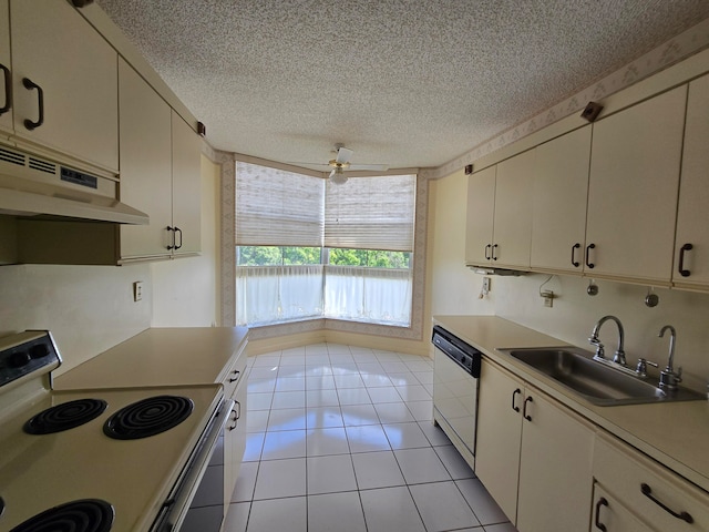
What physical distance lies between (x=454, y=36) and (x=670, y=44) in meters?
1.10

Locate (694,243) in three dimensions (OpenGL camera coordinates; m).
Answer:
(1.22, 0.08, -1.09)

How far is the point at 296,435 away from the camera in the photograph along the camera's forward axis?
2406mm

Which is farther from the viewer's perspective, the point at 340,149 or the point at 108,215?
the point at 340,149

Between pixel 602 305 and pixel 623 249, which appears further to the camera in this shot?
pixel 602 305

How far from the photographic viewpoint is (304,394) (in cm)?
306

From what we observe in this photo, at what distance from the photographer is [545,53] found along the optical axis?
5.43 ft

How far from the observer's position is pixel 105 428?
1008 mm

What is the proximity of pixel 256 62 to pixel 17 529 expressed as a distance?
6.96ft

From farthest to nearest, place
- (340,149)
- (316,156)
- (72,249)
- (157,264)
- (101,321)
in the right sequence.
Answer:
1. (316,156)
2. (340,149)
3. (157,264)
4. (101,321)
5. (72,249)

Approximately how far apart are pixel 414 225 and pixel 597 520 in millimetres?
3358

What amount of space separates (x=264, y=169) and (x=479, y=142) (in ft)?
8.42

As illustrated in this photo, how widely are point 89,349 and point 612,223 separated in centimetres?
261

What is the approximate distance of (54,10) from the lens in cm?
90

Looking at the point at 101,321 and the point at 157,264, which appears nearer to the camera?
the point at 101,321

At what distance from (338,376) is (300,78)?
2.92 metres

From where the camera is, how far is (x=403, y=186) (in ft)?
13.6

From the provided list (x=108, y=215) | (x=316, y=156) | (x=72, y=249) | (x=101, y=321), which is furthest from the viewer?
(x=316, y=156)

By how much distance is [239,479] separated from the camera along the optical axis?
1953 mm

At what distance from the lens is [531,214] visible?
1.94m

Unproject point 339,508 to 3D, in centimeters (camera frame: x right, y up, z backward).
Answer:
(-9, -141, -176)

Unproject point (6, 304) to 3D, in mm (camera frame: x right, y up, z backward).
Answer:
(-1291, -142, -1121)

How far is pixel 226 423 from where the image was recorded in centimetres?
143
